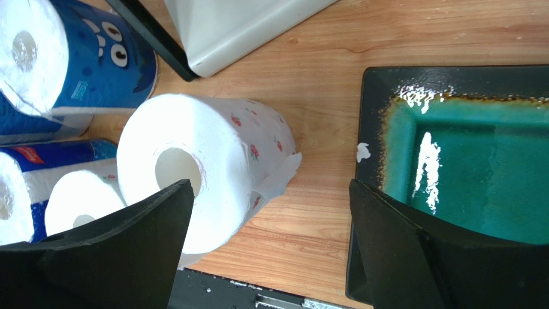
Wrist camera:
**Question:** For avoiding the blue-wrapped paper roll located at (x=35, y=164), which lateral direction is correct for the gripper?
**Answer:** right

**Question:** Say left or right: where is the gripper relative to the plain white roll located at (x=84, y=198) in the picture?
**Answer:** right

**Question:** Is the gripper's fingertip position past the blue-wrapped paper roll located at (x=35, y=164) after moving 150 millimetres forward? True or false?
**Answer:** True

